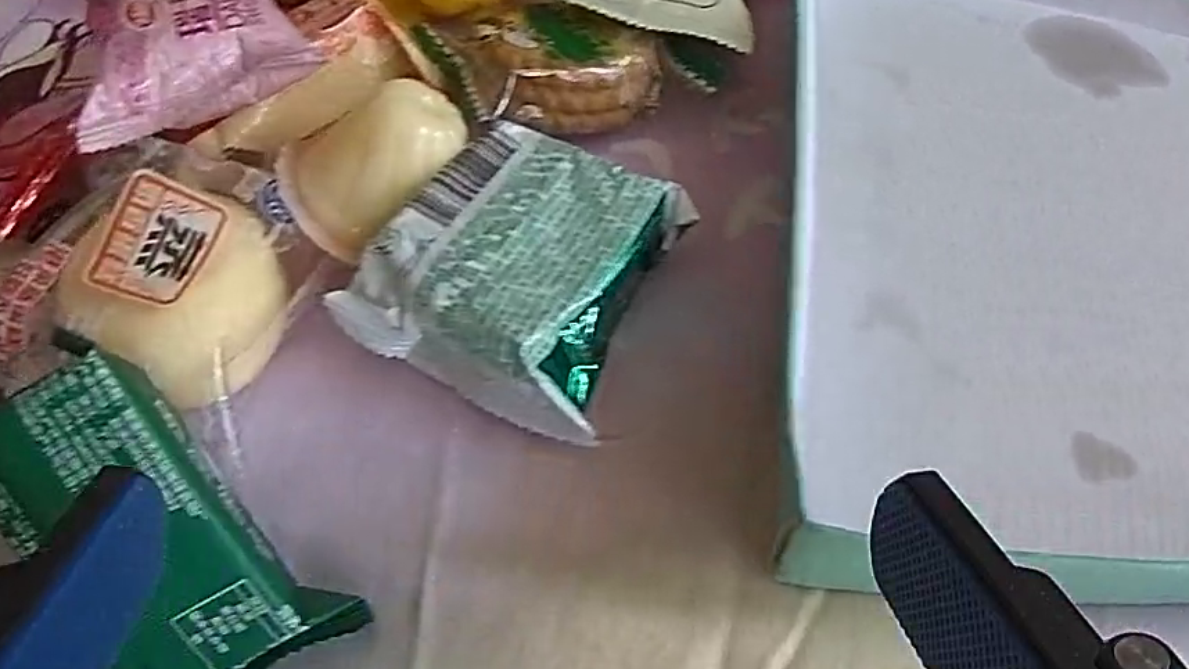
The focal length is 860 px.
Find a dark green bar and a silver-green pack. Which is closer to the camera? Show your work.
Dark green bar: pixel (215, 563), depth ≈ 14.0 cm
Silver-green pack: pixel (525, 280), depth ≈ 18.1 cm
Comparison: 14.0 < 18.1
Answer: dark green bar
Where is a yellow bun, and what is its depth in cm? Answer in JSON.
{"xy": [169, 291], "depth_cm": 17.5}
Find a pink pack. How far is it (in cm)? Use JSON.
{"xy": [185, 36], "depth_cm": 20.1}
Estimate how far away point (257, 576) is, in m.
0.143
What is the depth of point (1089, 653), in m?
0.061
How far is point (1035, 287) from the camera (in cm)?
18.8
